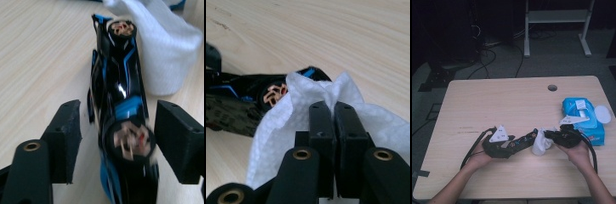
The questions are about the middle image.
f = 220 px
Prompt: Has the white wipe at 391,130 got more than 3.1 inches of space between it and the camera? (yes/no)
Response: yes

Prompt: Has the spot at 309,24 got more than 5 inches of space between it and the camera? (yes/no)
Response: yes

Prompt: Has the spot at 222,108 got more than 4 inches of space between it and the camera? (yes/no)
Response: yes

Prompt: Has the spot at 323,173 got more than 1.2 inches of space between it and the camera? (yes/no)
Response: yes

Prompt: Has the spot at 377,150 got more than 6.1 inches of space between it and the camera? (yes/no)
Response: no

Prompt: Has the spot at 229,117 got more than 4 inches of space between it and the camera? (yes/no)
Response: yes

